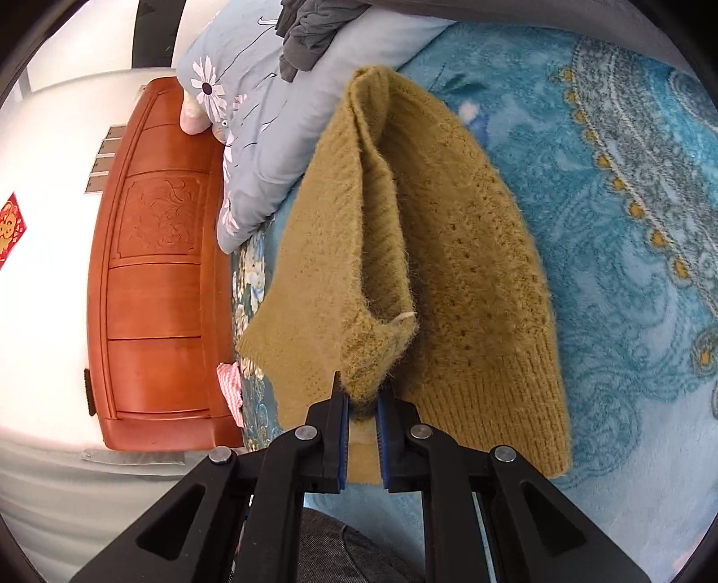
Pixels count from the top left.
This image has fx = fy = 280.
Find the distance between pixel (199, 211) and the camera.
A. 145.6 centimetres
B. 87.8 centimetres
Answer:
B. 87.8 centimetres
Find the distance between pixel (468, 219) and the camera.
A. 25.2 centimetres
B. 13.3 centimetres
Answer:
B. 13.3 centimetres
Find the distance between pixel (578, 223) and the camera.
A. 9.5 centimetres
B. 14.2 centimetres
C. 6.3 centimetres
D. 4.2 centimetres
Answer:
A. 9.5 centimetres
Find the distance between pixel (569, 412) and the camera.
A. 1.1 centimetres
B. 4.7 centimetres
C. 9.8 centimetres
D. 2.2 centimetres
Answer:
C. 9.8 centimetres
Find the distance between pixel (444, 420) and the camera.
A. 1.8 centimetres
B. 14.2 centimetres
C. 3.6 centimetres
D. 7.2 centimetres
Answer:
B. 14.2 centimetres
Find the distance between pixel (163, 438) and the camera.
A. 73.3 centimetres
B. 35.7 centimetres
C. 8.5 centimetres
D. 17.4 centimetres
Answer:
A. 73.3 centimetres
